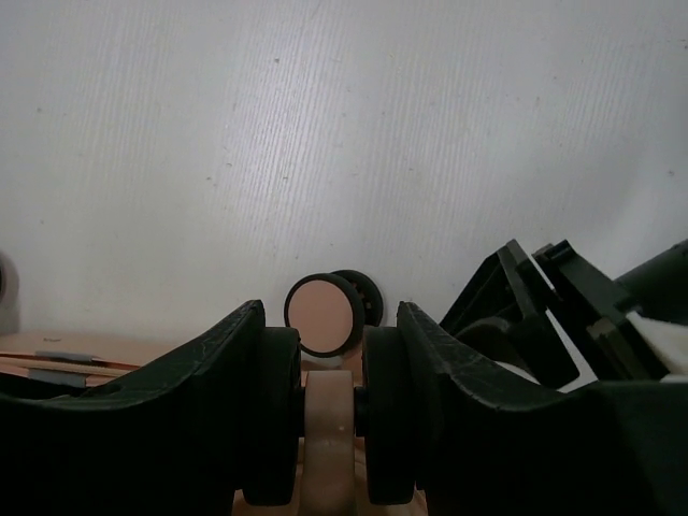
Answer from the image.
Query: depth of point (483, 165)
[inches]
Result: 12 in
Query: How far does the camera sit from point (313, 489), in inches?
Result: 4 in
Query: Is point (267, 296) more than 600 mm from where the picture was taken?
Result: No
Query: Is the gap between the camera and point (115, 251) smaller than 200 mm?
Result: No
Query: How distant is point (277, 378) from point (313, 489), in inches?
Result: 1 in
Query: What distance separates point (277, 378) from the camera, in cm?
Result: 11 cm
